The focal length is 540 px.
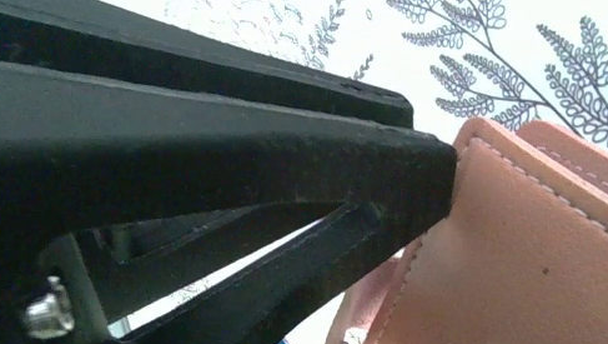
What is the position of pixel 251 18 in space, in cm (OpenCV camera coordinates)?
(-1.7, -5.0, 18.0)

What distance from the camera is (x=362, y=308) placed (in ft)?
0.36

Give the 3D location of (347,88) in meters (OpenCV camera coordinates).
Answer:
(0.008, -0.014, 0.093)

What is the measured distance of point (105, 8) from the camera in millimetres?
82

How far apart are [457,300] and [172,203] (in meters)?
0.06

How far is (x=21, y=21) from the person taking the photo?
0.07 metres

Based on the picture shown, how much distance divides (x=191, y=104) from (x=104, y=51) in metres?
0.02

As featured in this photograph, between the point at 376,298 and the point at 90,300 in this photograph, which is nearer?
the point at 90,300

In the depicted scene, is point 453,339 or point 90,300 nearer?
point 90,300

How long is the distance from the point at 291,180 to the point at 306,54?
0.09m

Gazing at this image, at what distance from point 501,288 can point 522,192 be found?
0.052ft

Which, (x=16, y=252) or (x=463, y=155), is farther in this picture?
(x=463, y=155)

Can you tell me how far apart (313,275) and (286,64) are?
35 millimetres

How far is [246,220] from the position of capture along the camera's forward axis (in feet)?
0.34

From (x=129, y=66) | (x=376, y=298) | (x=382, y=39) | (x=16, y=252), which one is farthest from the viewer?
(x=382, y=39)

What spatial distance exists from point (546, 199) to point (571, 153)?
0.047ft

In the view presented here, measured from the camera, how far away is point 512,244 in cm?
8.3

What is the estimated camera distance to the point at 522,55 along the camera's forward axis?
0.323ft

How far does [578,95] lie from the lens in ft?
0.29

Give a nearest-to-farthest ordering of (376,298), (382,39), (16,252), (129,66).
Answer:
(16,252) → (129,66) → (376,298) → (382,39)

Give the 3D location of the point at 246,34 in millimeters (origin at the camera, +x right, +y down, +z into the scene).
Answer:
(-19, -46, 183)

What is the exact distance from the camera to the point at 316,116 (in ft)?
0.24

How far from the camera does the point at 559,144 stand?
89 mm
